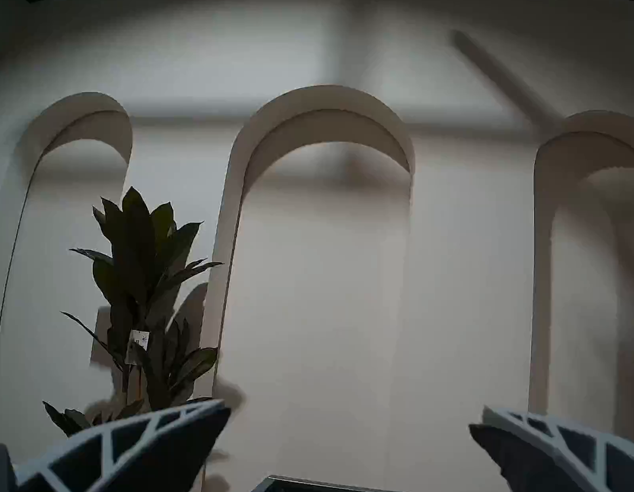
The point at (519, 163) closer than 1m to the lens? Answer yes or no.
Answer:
no
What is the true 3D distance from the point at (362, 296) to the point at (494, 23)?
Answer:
1.44m
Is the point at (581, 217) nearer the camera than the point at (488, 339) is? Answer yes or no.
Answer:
no
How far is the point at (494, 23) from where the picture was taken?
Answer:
1.76m
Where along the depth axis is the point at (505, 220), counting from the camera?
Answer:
1.48m
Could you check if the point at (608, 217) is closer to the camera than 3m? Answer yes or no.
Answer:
yes
